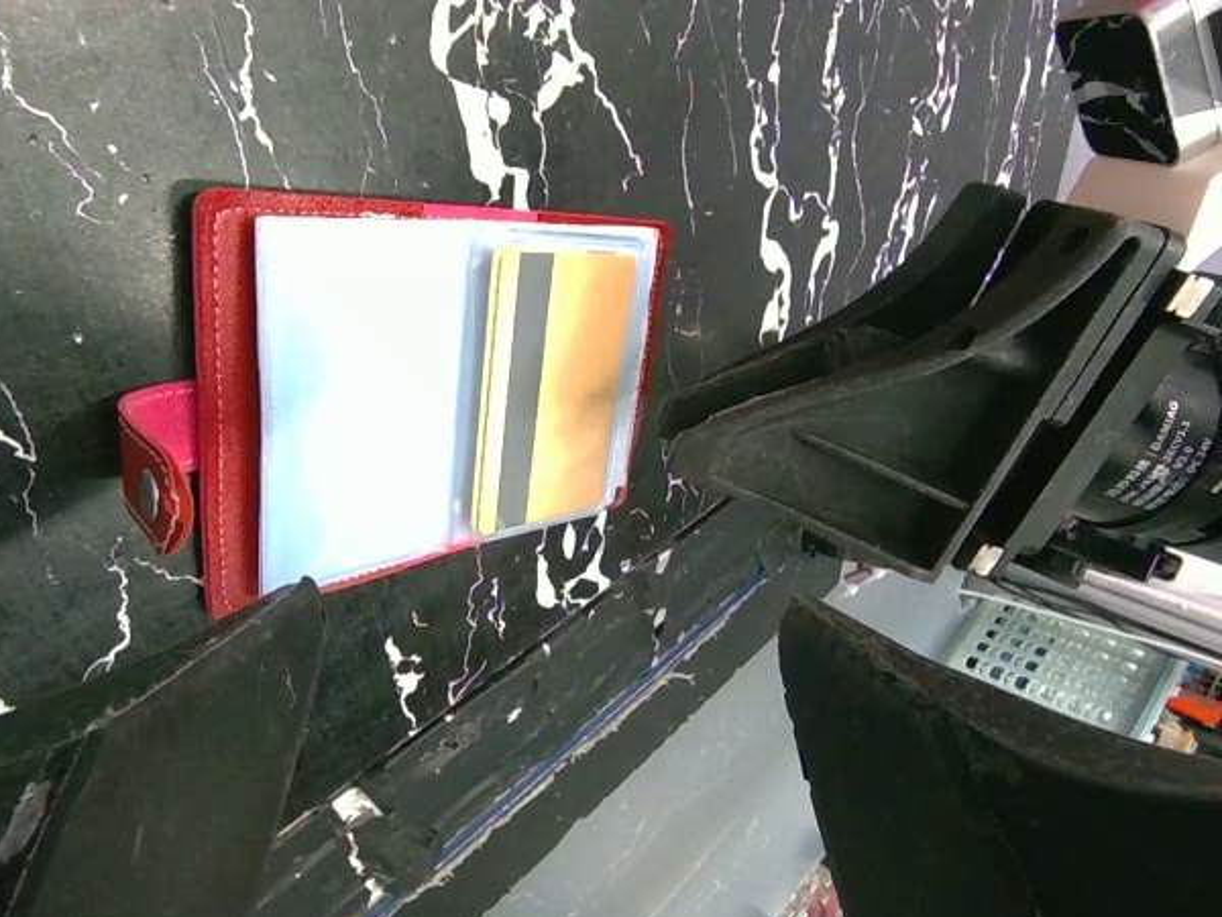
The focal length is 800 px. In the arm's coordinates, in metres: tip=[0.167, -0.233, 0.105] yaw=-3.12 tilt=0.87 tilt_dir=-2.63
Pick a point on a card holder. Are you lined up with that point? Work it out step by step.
Card holder: at (210, 422)
Going straight down, the gripper lands at: (315, 462)
Error right in the image ≈ -0.023 m
Error up in the image ≈ 0.016 m
Image right, in the arm's axes = (cos(yaw), sin(yaw)) = (cos(-3.12), sin(-3.12)) = (-1.000, -0.022)
Image up, in the arm's axes = (-sin(yaw), cos(yaw)) = (0.022, -1.000)
Move = error right · image right + error up · image up = -0.023 · (-1.000, -0.022) + 0.016 · (0.022, -1.000) = (0.023, -0.015) m
New position = tip + move = (0.167, -0.233) + (0.023, -0.015) = (0.190, -0.248) m
Length of the move = √(0.023² + (-0.015)²) = 0.027 m
Lined up (within 0.02 m)? 0.027 ≥ 0.02, so no
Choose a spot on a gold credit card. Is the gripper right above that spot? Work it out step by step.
Gold credit card: at (559, 304)
Going straight down, the gripper lands at: (315, 462)
Error right in the image ≈ 0.083 m
Error up in the image ≈ 0.024 m
Image right, in the arm's axes = (cos(yaw), sin(yaw)) = (cos(-3.12), sin(-3.12)) = (-1.000, -0.022)
Image up, in the arm's axes = (-sin(yaw), cos(yaw)) = (0.022, -1.000)
Move = error right · image right + error up · image up = 0.083 · (-1.000, -0.022) + 0.024 · (0.022, -1.000) = (-0.082, -0.026) m
New position = tip + move = (0.167, -0.233) + (-0.082, -0.026) = (0.085, -0.259) m
Length of the move = √((-0.082)² + (-0.026)²) = 0.086 m
Lined up (within 0.02 m)? 0.086 ≥ 0.02, so no
